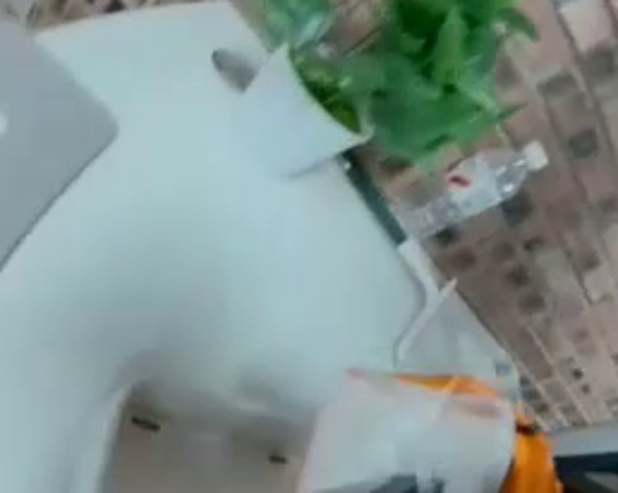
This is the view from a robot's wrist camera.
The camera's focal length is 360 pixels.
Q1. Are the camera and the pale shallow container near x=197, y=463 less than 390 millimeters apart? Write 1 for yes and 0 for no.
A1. 1

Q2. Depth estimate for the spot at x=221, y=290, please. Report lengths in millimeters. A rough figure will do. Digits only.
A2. 252

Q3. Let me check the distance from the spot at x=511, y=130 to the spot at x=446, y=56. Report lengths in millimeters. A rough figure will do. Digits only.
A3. 217

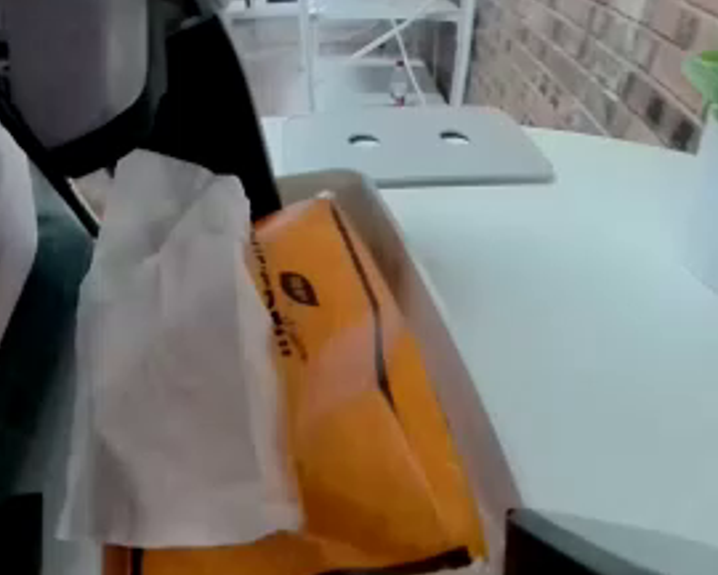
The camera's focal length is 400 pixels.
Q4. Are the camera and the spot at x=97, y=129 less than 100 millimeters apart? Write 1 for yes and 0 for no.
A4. 1

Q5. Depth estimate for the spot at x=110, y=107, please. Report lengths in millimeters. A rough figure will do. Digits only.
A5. 61

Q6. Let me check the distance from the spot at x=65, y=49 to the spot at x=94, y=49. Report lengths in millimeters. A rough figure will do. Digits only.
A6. 6

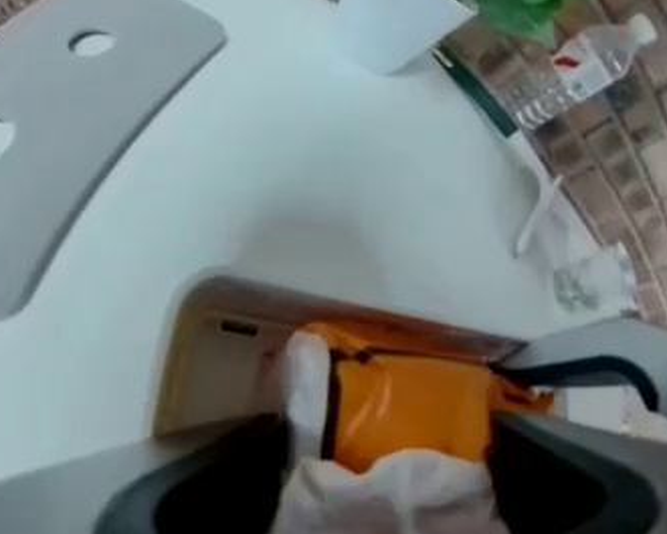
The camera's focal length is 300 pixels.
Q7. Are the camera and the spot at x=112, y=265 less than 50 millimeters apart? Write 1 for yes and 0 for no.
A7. 0

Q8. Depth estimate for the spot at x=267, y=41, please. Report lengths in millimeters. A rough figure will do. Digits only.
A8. 186

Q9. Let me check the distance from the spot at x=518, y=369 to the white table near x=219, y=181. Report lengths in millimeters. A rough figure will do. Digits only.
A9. 169

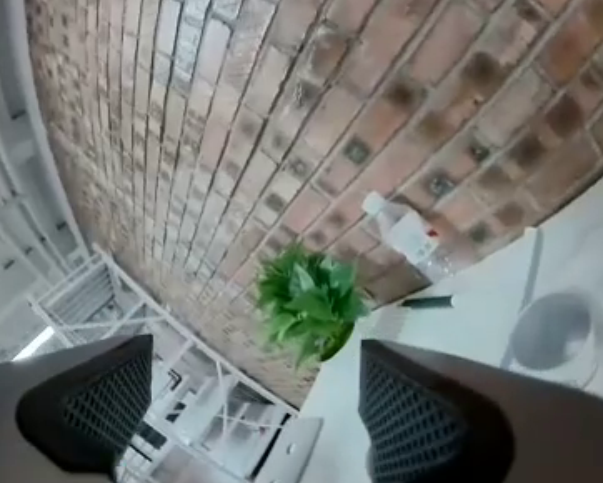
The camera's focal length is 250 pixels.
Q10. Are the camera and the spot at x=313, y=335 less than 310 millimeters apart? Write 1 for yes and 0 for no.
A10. 0

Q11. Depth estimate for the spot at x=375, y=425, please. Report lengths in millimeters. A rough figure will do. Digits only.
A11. 79

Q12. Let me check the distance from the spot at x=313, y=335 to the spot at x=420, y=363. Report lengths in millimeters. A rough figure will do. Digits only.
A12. 361

